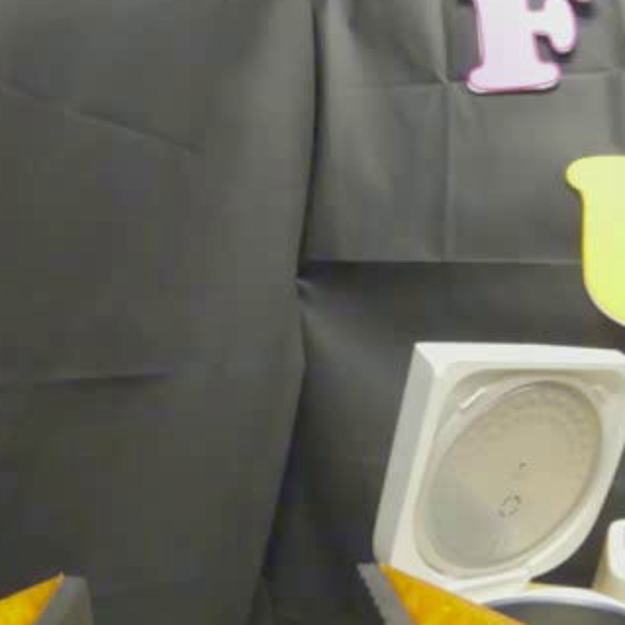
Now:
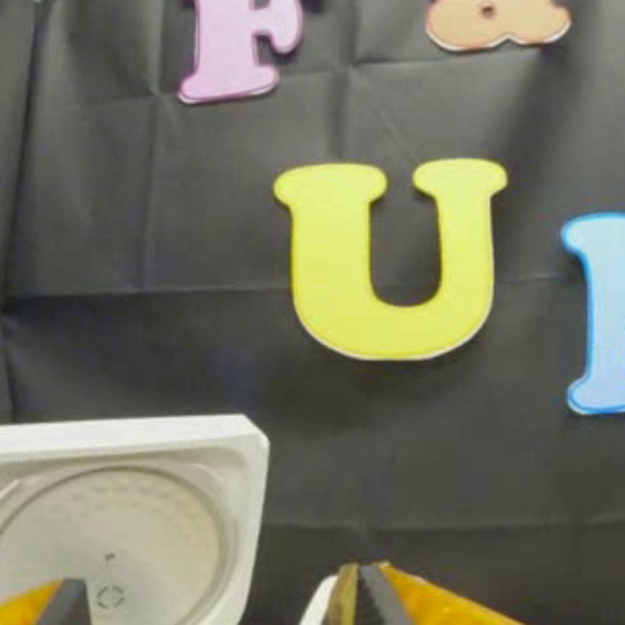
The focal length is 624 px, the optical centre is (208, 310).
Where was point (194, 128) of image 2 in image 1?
[484, 115]
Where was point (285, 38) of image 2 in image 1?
[562, 39]
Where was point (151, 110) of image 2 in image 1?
[442, 97]
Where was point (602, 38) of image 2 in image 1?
out of view
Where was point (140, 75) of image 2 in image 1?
[427, 64]
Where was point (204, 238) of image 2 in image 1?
[499, 215]
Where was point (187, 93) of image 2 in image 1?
[475, 83]
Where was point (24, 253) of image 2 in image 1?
[323, 221]
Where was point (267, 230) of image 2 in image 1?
[557, 211]
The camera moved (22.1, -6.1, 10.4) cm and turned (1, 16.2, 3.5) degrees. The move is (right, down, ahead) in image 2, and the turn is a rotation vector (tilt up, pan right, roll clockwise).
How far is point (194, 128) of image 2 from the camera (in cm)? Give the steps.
Same point in image 1: (484, 115)
Lens distortion: too large to triangulate
Depth by eye ≈ 109.0 cm
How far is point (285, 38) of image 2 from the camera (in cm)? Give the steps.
Same point in image 1: (562, 39)
Lens distortion: too large to triangulate
Depth by eye ≈ 105.5 cm
